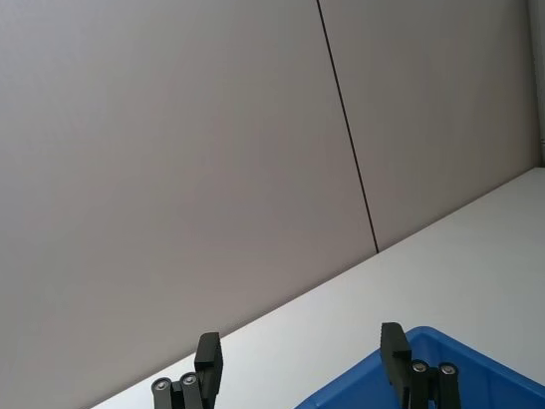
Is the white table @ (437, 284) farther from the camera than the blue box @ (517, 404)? yes
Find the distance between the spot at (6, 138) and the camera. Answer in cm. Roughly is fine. It's about 40 centimeters away.
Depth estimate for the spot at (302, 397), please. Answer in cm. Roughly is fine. 40 centimeters, roughly.
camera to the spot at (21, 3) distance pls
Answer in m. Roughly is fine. It's 0.40 meters away.
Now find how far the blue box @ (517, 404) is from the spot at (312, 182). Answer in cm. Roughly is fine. My estimate is 37 centimeters.
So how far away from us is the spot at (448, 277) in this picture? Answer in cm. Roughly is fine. Roughly 52 centimeters.
